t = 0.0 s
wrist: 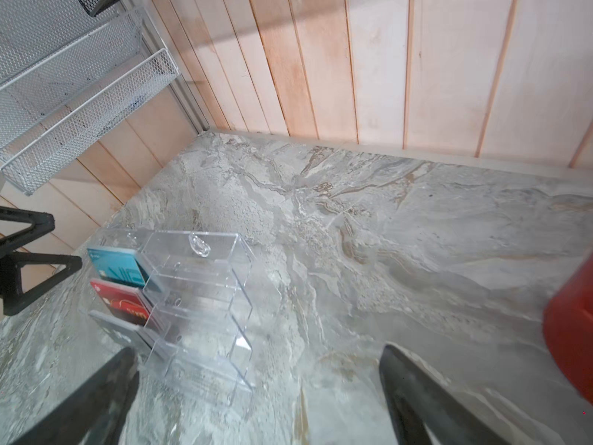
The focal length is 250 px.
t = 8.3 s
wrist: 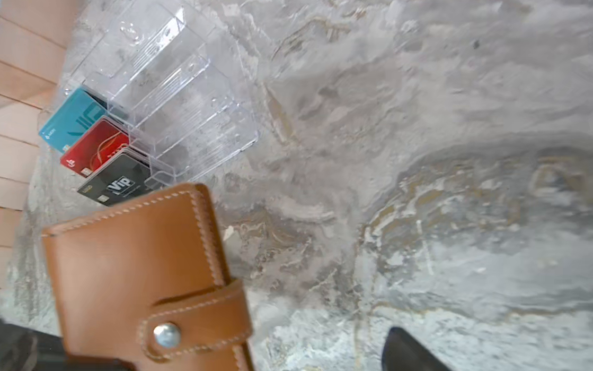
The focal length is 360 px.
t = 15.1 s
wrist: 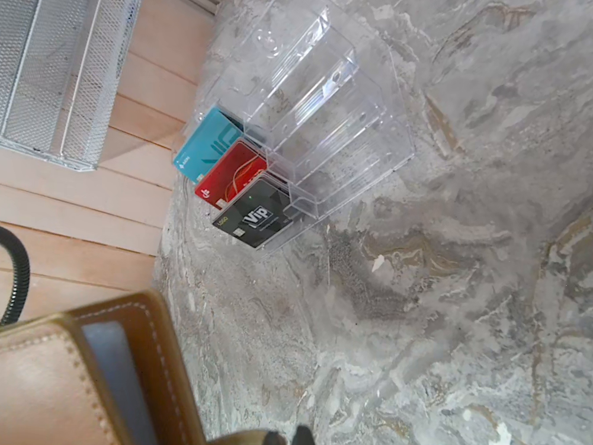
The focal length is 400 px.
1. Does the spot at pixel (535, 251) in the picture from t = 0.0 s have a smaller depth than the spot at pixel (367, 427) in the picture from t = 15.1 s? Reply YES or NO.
YES.
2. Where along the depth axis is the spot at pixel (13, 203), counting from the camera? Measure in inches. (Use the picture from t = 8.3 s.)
About 22 in.
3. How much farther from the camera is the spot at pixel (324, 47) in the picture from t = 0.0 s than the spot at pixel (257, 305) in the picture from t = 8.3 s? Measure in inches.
3 in.
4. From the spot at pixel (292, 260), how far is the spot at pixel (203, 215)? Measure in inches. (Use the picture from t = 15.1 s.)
About 9 in.
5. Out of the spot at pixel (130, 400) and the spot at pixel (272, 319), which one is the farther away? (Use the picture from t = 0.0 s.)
The spot at pixel (272, 319).
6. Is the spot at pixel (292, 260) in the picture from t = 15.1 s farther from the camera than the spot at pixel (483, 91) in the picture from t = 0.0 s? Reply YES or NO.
YES.
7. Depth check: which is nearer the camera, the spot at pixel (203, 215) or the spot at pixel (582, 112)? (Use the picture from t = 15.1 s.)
The spot at pixel (582, 112).
